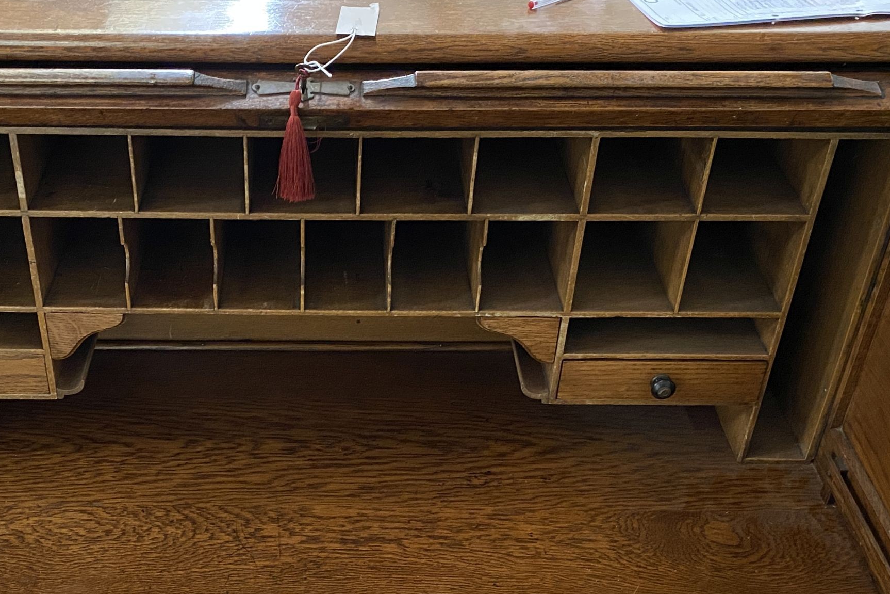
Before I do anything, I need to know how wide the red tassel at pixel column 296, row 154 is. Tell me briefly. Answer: It's about 0.03 metres across.
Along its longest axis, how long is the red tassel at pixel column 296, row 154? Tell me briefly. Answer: It's 0.11 metres long.
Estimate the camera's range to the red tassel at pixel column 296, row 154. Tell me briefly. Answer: Estimated at 1.35 metres.
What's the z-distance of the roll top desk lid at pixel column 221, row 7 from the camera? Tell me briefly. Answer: 1.42 metres, roughly.
